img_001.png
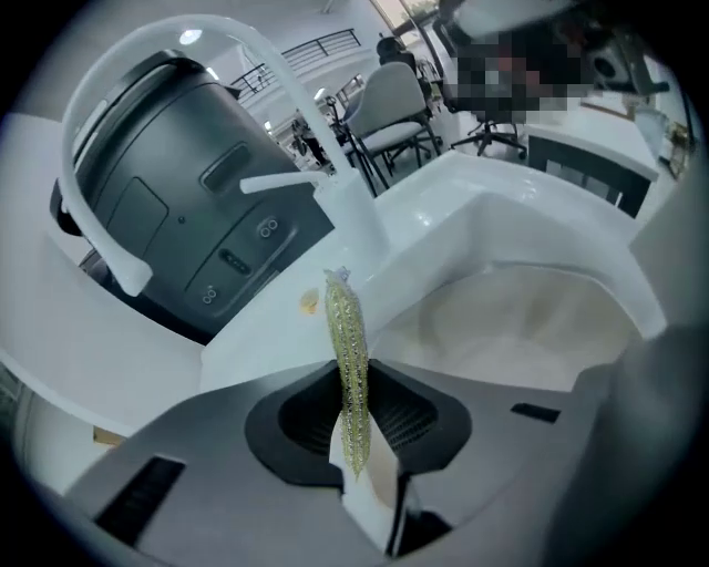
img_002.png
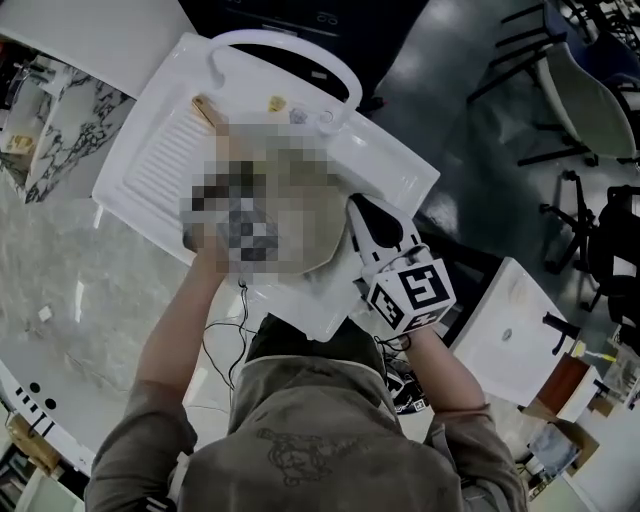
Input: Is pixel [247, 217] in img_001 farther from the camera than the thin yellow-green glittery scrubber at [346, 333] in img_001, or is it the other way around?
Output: pixel [247, 217] in img_001
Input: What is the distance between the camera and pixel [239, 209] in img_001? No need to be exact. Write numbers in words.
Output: thirty centimetres
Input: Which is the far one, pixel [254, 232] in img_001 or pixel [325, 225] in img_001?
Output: pixel [325, 225] in img_001
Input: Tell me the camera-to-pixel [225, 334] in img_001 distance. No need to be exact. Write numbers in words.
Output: twenty-nine centimetres
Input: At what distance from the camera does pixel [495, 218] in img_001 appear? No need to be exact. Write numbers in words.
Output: twenty centimetres
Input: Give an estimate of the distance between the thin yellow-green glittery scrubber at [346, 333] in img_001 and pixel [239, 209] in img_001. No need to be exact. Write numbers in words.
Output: thirty-seven centimetres
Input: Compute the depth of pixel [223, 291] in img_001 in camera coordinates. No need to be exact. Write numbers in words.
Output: thirty-six centimetres
